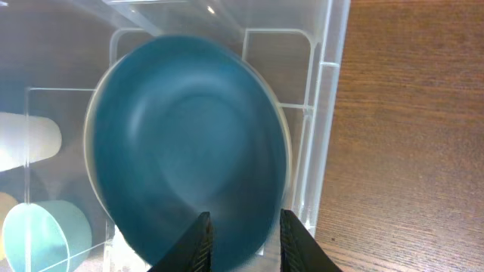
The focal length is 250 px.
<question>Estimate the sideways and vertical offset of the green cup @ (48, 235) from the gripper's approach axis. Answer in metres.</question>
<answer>Go 0.290 metres left and 0.218 metres down.</answer>
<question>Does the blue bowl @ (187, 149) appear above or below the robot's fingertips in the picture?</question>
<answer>In the picture, the blue bowl @ (187, 149) is above the robot's fingertips.</answer>
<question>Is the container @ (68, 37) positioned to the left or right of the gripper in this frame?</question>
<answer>The answer is left.</answer>
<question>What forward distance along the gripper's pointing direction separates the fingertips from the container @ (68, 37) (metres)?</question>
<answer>About 0.279 metres.</answer>
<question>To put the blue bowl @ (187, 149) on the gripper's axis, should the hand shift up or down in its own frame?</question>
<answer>It's down.</answer>
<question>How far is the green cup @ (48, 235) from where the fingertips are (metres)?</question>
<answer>0.412 metres in a straight line.</answer>
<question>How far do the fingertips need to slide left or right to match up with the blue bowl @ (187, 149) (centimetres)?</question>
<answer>For the blue bowl @ (187, 149): 5.7 centimetres left.</answer>
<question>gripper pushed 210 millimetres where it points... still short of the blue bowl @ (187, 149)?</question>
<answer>no</answer>
